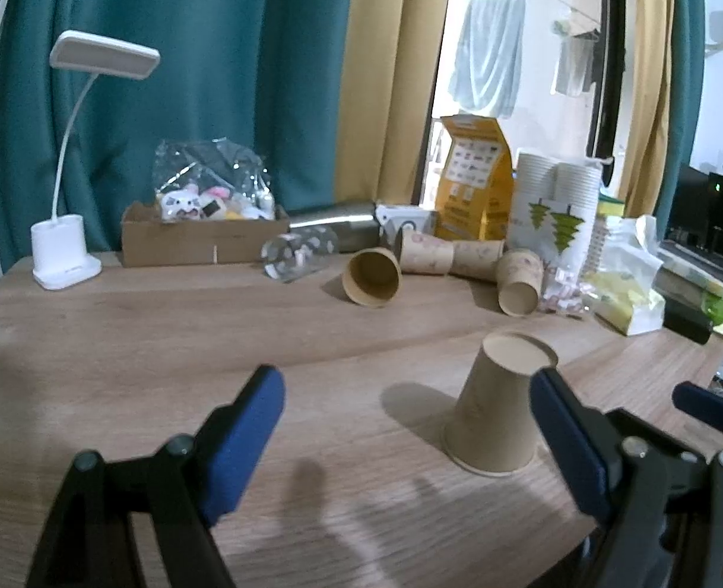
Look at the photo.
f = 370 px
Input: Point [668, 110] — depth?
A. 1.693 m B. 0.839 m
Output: B. 0.839 m
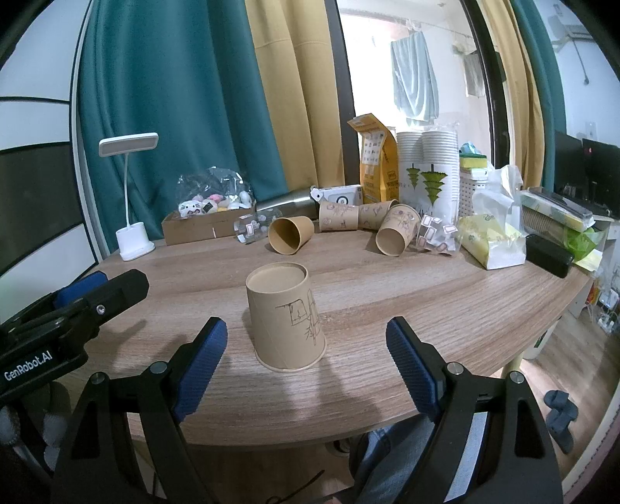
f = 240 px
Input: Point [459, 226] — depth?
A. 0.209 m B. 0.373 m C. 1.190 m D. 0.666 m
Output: B. 0.373 m
